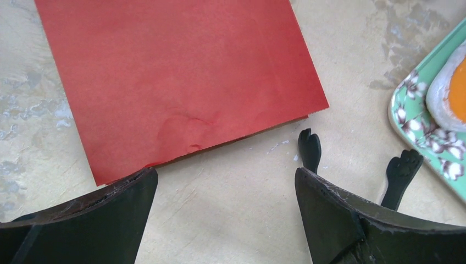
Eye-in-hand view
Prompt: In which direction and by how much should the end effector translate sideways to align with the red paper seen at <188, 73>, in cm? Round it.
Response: About 4 cm left, I think.

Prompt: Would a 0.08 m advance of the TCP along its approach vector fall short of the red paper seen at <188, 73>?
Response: Yes

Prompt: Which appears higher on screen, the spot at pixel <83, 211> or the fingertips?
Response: The fingertips are higher in the camera image.

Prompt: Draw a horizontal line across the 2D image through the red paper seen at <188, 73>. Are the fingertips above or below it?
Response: In the 2D image, the fingertips are below the red paper seen at <188, 73>.

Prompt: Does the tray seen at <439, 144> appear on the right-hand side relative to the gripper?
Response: Yes

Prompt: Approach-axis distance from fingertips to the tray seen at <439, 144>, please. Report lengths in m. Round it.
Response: 0.11 m in the pointing direction.

